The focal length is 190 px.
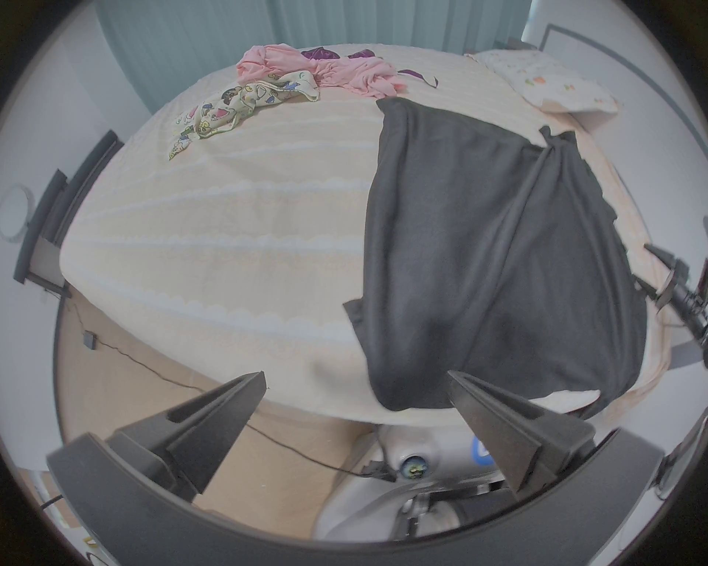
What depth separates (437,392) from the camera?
5.08 inches

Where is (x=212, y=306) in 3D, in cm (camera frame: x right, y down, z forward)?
(-13.4, 2.3, 15.7)

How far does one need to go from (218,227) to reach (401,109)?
30.3 cm

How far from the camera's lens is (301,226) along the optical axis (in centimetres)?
18.1

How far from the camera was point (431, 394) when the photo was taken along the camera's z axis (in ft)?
0.424

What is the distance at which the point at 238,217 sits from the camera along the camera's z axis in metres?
0.190

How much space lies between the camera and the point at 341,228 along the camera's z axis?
178mm

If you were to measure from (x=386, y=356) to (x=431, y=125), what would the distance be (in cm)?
31.4

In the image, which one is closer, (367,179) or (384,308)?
(384,308)

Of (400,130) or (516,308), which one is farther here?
(400,130)

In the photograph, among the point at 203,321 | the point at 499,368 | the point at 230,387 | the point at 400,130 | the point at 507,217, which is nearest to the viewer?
the point at 230,387

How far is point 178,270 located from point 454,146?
382mm

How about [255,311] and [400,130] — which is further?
[400,130]

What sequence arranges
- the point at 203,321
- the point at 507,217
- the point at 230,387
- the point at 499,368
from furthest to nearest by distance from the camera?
the point at 507,217, the point at 203,321, the point at 499,368, the point at 230,387

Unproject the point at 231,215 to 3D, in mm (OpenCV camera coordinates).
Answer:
(-140, -78, 191)

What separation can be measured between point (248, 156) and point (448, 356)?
343mm

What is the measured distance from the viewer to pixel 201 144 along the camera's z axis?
0.259 m

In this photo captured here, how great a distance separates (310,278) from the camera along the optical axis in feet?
0.533

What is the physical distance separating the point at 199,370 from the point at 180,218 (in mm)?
199

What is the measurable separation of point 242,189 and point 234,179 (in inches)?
1.20

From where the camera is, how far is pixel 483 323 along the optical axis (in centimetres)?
14.1

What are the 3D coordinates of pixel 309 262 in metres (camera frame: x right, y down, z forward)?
(-0.039, -0.018, 0.167)

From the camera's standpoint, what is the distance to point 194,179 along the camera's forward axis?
22.2 cm
